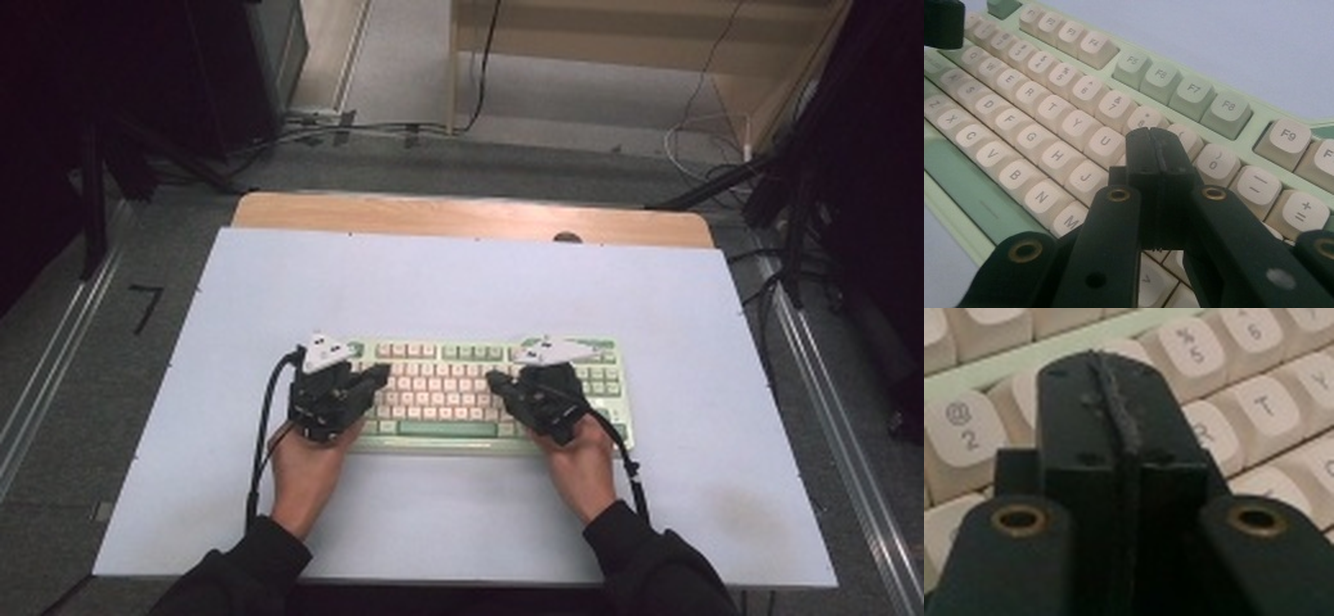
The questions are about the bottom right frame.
Q1. How far is the spot at pixel (1043, 490) from where the picture was taken in centimeters?
A1. 8.0

Q2. How far back from the lens is the spot at pixel (995, 322) in centimeters?
A2. 13.8

Q3. How much is the distance from the spot at pixel (1055, 589) to the spot at pixel (1109, 325) in centimeters?
A3. 10.3

Q4. Find the distance between the spot at pixel (1036, 513) and the camera. Report lengths in centimeters.
A4. 7.5

Q5. Could you estimate how far the spot at pixel (1055, 589) is from the camera in centimeters?
A5. 6.5

